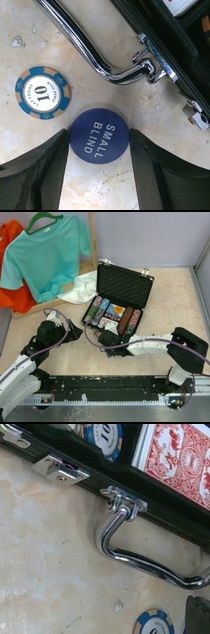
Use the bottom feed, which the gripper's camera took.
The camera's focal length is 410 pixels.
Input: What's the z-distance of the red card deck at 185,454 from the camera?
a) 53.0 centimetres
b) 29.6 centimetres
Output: b)
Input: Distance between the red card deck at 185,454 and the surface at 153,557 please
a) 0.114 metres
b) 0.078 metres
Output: b)
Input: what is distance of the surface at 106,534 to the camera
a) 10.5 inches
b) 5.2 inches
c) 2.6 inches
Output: a)
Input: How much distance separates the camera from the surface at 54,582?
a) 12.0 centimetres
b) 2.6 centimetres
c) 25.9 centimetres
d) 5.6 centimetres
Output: c)
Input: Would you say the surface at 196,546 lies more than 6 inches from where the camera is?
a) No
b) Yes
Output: b)
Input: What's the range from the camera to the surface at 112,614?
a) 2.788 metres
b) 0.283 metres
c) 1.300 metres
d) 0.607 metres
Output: b)
